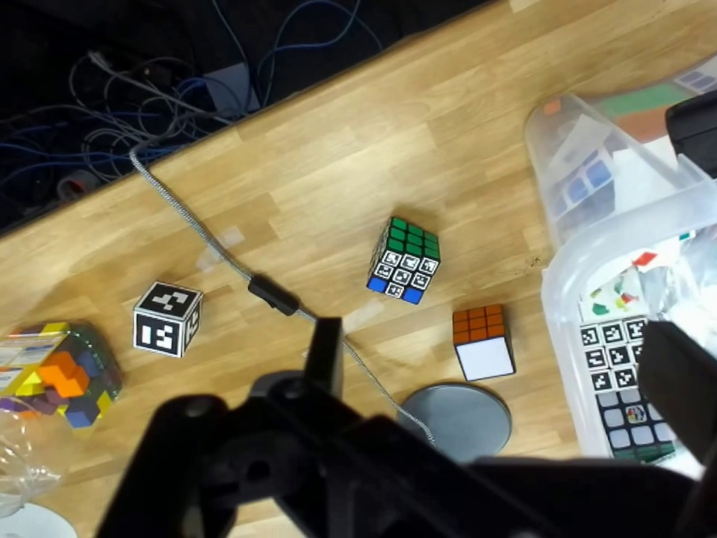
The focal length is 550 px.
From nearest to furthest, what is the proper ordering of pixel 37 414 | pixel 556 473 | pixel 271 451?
pixel 556 473 → pixel 271 451 → pixel 37 414

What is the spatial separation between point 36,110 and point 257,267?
1.032m

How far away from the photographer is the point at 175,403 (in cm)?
10.9

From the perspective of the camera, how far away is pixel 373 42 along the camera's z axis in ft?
3.932

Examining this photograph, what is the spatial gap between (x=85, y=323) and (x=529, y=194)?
545 millimetres

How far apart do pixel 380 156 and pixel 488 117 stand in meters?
0.108

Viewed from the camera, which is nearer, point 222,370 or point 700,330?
point 700,330

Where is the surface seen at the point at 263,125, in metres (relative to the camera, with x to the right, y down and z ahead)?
(-0.091, -0.138, 0.537)

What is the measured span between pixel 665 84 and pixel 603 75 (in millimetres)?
52

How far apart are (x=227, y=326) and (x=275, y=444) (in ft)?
1.889

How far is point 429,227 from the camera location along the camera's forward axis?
569 mm

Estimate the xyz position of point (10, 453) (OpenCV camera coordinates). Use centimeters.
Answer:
(-35.1, 18.7, 57.9)

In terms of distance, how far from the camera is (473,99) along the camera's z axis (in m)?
0.497

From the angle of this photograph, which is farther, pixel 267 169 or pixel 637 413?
pixel 267 169

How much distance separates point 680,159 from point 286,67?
1.105 meters

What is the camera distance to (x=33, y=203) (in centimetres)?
141.8

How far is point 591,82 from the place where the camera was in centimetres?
47.4

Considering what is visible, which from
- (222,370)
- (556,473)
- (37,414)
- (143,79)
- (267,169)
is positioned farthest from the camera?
(143,79)

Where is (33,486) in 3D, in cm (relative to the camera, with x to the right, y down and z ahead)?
(-34.6, 23.2, 60.7)

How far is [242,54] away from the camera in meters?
1.251

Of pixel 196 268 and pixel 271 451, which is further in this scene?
pixel 196 268

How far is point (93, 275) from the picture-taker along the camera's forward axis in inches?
25.74

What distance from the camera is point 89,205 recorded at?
606 millimetres
